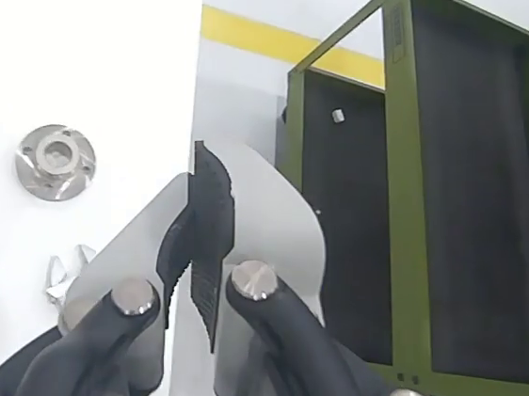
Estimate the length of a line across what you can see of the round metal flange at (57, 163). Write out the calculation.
Actual span ≈ 5.5 cm
Opposite edges: (15, 163), (95, 163)
Apparent span = 95 - 15 = 80 px
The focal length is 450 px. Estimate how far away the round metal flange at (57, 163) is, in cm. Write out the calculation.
Distance from the camera = focal length × actual span / apparent span = 450 × 5.5 / 80 = 30.9 cm
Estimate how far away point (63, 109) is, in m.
0.343
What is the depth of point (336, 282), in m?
0.940
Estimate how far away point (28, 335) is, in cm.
29.9
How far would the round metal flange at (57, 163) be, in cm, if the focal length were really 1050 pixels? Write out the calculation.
Distance from the camera = focal length × actual span / apparent span = 1050 × 5.5 / 80 = 72.2 cm
